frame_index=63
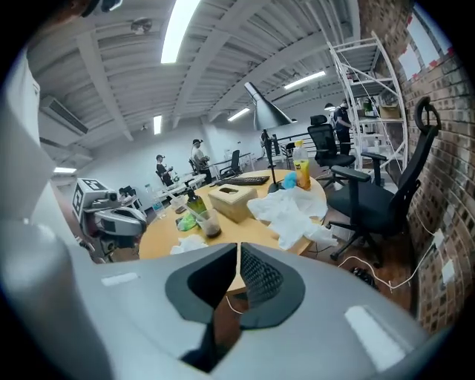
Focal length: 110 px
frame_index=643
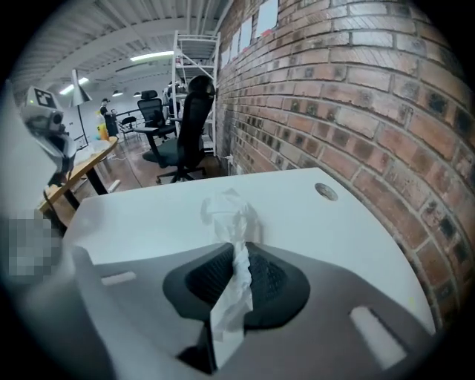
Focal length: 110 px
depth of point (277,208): 0.16 m
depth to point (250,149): 0.74 m
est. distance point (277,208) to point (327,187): 0.16 m
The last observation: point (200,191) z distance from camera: 0.18 m
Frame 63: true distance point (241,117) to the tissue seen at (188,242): 6.07 m
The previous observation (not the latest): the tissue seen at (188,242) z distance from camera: 0.30 m
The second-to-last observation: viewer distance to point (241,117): 5.09 m
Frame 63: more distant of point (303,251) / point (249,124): point (249,124)
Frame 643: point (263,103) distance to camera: 0.51 m
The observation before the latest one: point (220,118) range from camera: 4.65 m
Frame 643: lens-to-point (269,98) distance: 0.46 m
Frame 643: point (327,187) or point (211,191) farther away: point (327,187)
